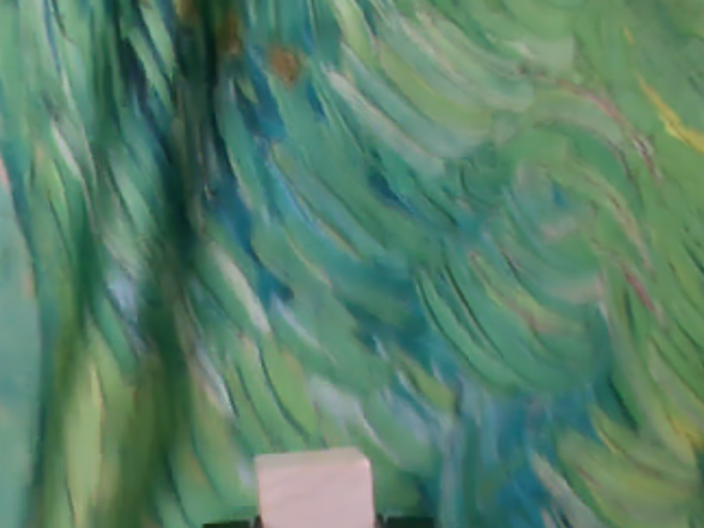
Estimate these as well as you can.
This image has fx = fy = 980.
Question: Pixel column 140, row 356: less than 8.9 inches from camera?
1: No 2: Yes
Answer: 1: No

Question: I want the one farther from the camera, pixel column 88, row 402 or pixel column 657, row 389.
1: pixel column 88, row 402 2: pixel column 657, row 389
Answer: 2: pixel column 657, row 389

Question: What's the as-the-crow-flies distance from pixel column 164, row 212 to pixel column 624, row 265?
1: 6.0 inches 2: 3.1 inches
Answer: 1: 6.0 inches

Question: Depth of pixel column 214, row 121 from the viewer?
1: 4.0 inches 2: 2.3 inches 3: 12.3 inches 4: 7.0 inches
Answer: 3: 12.3 inches

